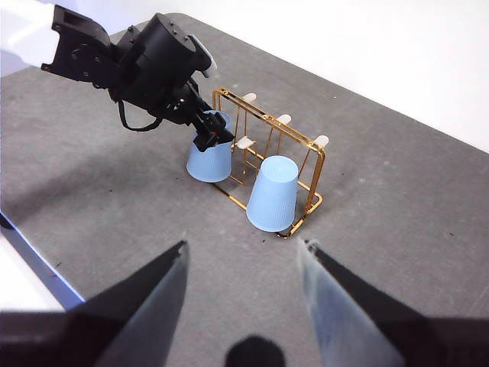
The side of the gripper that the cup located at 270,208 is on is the right.
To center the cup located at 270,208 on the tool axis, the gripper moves 32 millimetres to the right and 154 millimetres down.
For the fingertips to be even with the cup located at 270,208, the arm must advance 359 millimetres.
